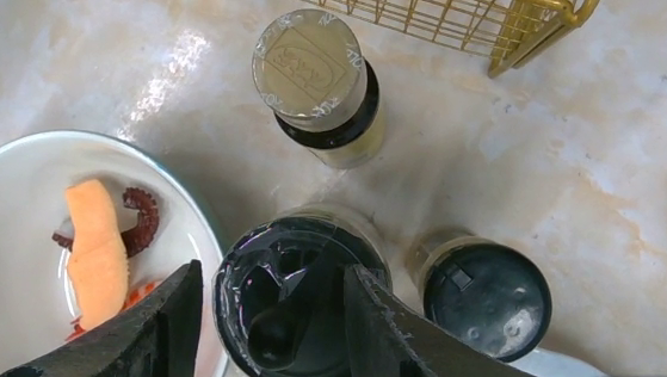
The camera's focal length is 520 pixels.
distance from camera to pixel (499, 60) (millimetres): 270
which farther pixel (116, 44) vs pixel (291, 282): pixel (116, 44)
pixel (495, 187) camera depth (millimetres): 276
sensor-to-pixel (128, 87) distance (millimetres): 291
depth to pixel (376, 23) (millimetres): 276
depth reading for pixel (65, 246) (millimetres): 268
